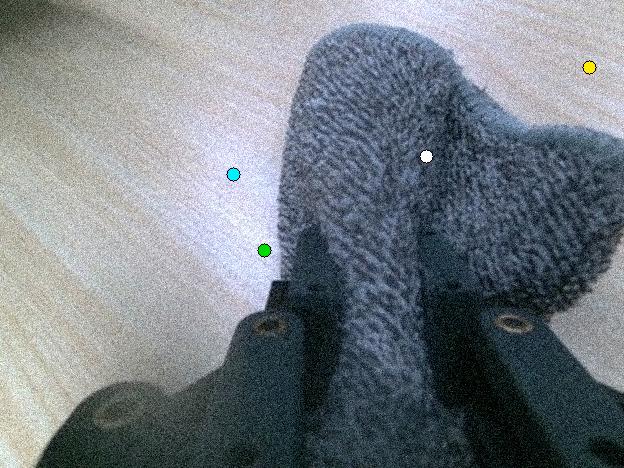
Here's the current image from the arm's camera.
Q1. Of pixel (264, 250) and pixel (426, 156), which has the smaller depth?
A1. Pixel (426, 156)

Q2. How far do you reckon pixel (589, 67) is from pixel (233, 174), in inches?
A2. Roughly 5.4in

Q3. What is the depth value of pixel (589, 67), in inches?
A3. Roughly 6.0in

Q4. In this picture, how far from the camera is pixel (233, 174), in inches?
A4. Roughly 5.9in

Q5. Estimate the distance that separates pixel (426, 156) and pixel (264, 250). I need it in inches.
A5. Roughly 2.4in

